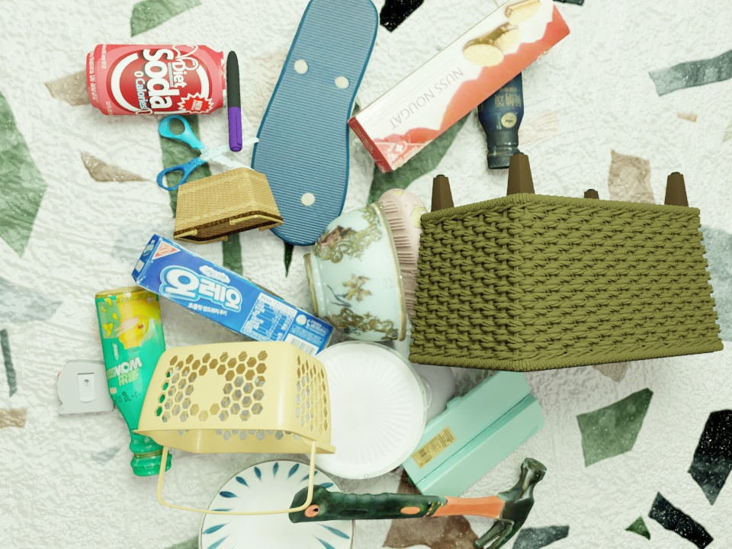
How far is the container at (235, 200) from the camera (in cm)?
77.8
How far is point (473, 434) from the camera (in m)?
0.840
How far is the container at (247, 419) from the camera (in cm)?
73.4
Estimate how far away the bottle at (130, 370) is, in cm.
78.2
